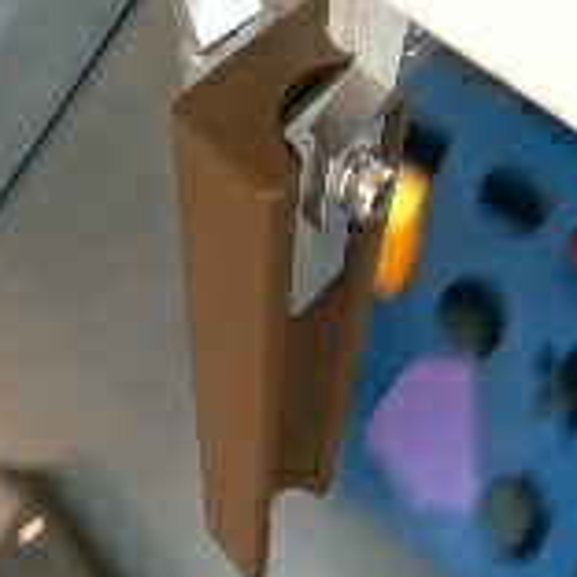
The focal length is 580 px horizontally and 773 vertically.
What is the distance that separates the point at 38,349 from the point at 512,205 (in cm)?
38.7

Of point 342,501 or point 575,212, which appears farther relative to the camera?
point 342,501

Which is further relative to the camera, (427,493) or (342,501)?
(342,501)

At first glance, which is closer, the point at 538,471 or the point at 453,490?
the point at 453,490

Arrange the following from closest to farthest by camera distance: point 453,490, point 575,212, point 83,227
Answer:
point 453,490 < point 575,212 < point 83,227

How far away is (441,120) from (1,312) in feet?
1.248

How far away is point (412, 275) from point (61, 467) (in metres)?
0.301

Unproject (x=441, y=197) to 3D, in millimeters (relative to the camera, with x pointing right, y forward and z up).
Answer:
(104, 406, 45)

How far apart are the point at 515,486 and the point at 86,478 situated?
32.6 centimetres

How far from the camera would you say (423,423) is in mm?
280

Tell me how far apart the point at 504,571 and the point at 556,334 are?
117mm

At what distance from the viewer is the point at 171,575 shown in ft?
1.404

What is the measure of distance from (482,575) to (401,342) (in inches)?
4.73

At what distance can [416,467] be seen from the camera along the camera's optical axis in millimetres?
276

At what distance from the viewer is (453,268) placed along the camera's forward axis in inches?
15.56

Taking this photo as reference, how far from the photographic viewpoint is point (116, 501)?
44.5cm

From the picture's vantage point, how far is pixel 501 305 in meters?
0.390

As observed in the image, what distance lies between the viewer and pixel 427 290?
39.5 centimetres

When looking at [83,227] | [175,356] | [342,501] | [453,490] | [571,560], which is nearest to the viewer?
[453,490]

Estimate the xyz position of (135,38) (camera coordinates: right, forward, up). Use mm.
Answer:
(-139, 525, 168)

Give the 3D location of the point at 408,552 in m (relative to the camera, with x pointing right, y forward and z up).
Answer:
(0.086, 0.409, -0.142)

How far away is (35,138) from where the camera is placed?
0.513 m

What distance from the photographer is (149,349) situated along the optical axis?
466 millimetres
